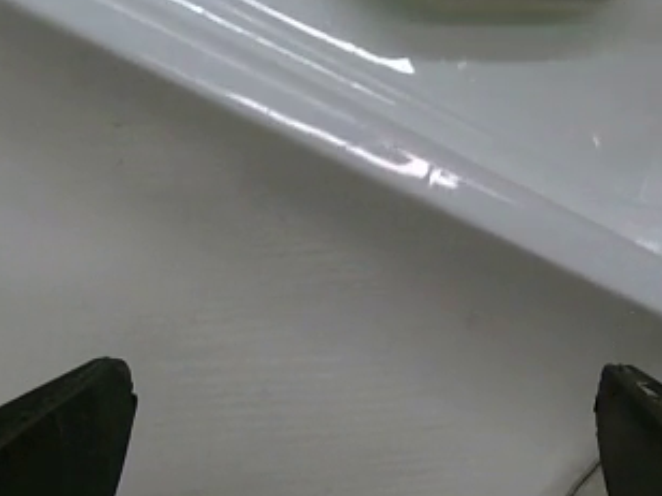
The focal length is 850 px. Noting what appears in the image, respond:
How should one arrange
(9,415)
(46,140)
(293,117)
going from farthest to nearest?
1. (46,140)
2. (293,117)
3. (9,415)

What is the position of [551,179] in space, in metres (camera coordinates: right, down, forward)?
(0.100, -0.031, 0.379)

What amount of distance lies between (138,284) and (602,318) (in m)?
0.209

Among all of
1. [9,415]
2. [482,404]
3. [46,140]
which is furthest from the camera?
[482,404]

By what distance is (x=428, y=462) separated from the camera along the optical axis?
372 millimetres

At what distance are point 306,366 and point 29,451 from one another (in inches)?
10.04

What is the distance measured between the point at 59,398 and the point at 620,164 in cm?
31.9

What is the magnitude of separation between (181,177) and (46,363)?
0.093 meters

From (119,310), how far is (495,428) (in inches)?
6.80

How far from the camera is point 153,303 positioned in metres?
0.353

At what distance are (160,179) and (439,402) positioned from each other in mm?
154

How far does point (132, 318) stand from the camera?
0.352 meters

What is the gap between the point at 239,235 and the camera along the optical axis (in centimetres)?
35.8

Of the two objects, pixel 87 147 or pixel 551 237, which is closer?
pixel 551 237

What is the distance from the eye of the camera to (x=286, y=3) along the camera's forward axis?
35.9 centimetres

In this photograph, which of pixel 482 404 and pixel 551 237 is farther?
pixel 482 404

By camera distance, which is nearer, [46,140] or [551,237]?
[551,237]

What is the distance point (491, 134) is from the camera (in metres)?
0.374

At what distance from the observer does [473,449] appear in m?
0.376

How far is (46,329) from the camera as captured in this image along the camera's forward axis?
13.66 inches

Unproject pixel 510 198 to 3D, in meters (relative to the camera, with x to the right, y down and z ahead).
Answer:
(0.049, -0.013, 0.228)

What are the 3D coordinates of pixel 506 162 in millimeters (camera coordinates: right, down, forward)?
(79, -38, 375)

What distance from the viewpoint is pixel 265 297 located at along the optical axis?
36.0cm
